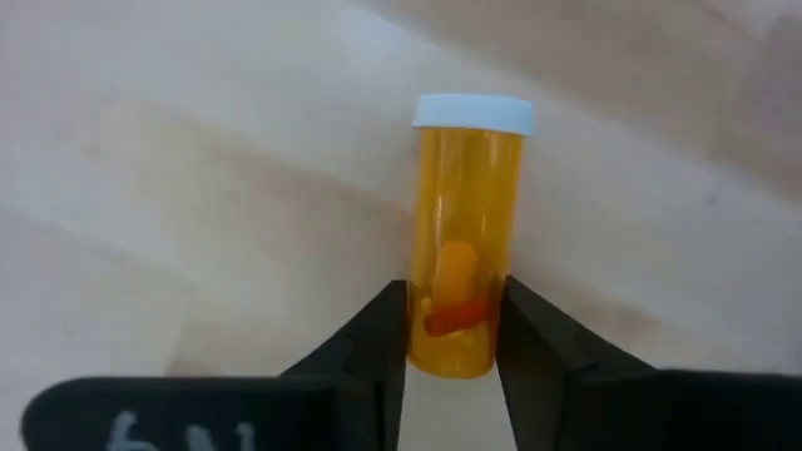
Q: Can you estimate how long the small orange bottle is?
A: Approx. 0.063 m.
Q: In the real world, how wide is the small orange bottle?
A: Approx. 0.022 m.
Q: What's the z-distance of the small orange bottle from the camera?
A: Approx. 0.089 m.
